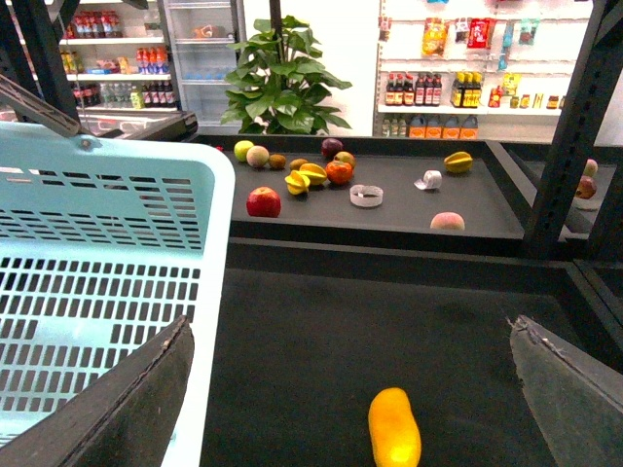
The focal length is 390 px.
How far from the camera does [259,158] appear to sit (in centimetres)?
140.4

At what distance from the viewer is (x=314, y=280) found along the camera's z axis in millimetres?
835

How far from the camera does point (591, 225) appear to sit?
0.957 metres

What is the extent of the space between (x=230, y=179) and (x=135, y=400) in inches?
10.59

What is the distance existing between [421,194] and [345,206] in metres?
0.255

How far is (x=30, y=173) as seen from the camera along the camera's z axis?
362 millimetres

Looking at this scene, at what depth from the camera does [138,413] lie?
0.075m

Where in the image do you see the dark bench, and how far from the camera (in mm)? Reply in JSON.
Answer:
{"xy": [321, 341], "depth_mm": 687}

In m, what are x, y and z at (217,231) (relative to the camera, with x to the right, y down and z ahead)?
(-0.076, -0.006, 0.310)

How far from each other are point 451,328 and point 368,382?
0.204 meters

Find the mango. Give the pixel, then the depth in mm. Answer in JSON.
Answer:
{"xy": [394, 428], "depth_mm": 489}

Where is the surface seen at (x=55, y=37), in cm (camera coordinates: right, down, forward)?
(-55.6, -43.6, 83.2)

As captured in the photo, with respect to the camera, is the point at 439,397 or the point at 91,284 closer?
the point at 91,284

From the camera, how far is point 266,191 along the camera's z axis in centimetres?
106.5

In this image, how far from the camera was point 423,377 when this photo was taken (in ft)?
2.023

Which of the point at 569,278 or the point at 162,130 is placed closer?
the point at 569,278

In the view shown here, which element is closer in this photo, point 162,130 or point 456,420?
point 456,420

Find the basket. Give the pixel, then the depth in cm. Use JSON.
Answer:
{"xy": [98, 195], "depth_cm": 38.5}

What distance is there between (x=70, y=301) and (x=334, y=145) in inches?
45.18

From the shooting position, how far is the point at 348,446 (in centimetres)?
52.3
